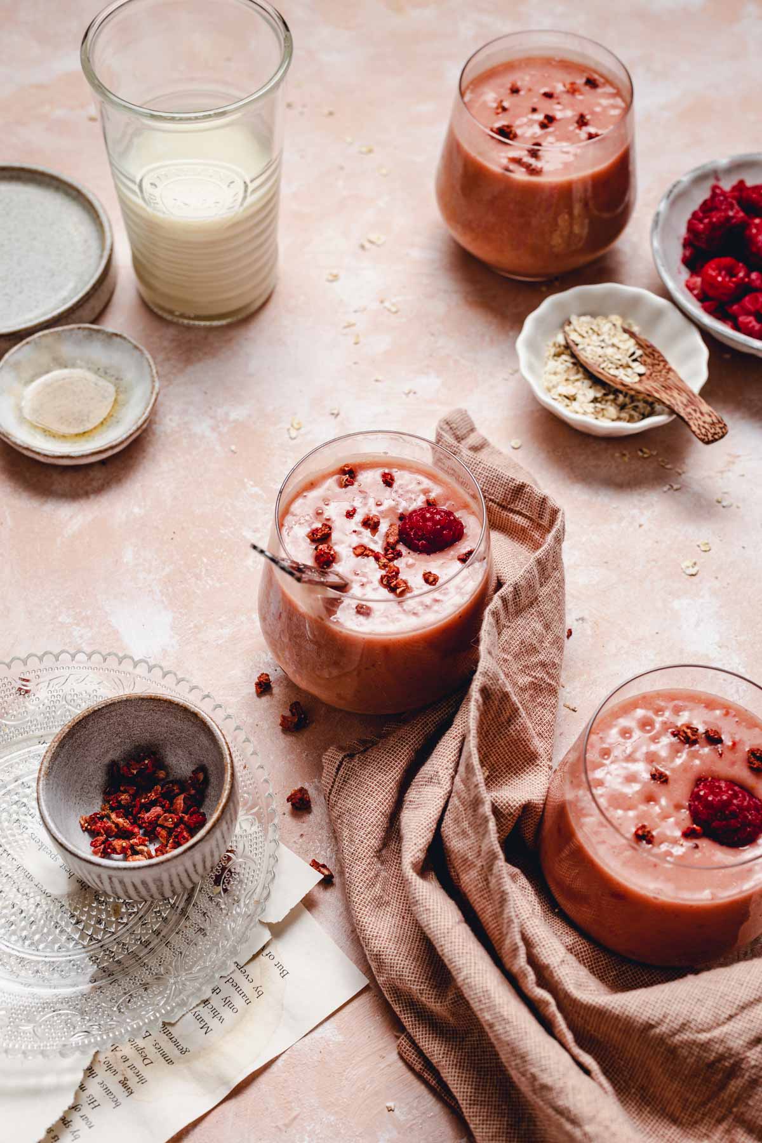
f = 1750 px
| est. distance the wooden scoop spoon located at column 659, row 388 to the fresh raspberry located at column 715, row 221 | 0.095 m. |
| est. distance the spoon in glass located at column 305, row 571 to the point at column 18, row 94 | 0.389 m. |
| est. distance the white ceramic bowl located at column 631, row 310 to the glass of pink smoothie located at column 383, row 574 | 0.226 m. |
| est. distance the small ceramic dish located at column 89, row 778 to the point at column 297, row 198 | 0.353 m. |
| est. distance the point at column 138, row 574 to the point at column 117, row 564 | 0.011 m. |
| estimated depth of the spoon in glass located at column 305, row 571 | 0.650 m. |
